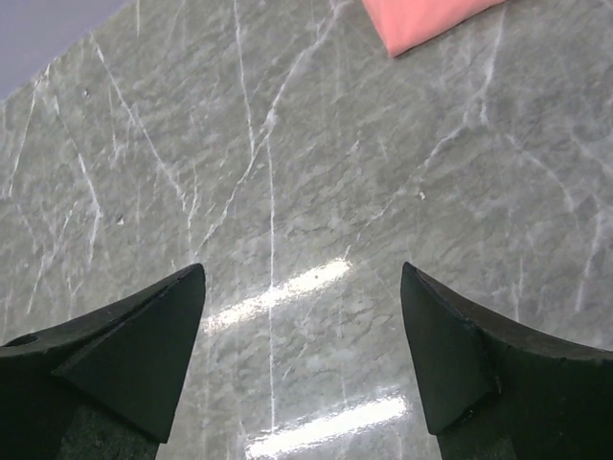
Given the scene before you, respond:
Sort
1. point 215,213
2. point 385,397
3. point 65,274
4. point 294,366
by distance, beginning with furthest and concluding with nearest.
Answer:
1. point 65,274
2. point 215,213
3. point 294,366
4. point 385,397

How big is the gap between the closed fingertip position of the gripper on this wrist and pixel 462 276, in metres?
0.23

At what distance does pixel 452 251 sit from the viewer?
33.9 cm

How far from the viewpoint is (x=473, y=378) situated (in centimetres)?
8.0

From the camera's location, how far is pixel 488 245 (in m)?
0.33

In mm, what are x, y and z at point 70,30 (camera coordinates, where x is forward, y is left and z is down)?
(524, 343, -278)

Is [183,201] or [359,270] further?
[183,201]

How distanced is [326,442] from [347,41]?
1.327 feet

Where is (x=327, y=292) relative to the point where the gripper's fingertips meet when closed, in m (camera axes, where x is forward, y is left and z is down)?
(0.224, -0.018, 0.046)

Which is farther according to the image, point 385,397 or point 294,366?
point 294,366

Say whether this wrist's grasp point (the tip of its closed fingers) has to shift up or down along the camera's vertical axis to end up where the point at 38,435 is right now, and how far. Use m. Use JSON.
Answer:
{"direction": "down", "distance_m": 0.018}

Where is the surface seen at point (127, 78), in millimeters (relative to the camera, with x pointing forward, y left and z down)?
(497, 248, -199)

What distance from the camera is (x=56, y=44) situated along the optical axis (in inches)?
21.11

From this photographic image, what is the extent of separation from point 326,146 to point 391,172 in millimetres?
74

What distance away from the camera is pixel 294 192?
1.304ft

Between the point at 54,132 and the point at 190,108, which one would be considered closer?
the point at 190,108

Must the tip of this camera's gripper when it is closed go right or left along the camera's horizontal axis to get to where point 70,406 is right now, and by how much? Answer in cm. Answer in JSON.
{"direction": "left", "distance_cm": 4.0}

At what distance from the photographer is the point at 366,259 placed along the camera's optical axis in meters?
0.36

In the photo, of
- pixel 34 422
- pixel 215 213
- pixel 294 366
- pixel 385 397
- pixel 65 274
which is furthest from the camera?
pixel 65 274

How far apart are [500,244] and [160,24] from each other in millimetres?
488

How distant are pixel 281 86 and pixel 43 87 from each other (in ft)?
1.29

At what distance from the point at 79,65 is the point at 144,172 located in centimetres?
21.1

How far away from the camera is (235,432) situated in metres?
0.39

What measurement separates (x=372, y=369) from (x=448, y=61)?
301mm

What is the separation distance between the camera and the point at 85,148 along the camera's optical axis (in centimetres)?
50.9

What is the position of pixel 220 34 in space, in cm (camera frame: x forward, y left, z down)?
(45.4, 11.3, -23.4)

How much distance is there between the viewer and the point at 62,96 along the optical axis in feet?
1.76
